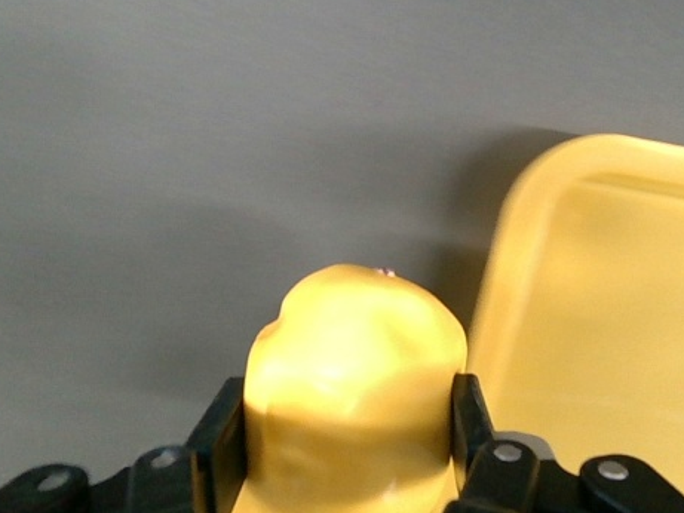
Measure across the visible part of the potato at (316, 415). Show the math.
Physical span ≈ 5.2 cm
Edge pixels: (244, 407), (448, 432)
Apparent span = √((448 − 244)² + (432 − 407)²) = 206 px
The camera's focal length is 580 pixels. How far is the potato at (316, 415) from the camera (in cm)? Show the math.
Depth = focal length × physical span / apparent span = 580 × 5.2 / 206 = 14.6 cm
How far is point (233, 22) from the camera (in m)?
0.22
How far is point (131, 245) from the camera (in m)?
0.25
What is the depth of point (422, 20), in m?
0.22
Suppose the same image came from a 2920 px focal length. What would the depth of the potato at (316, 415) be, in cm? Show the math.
Depth = focal length × physical span / apparent span = 2920 × 5.2 / 206 = 73.7 cm
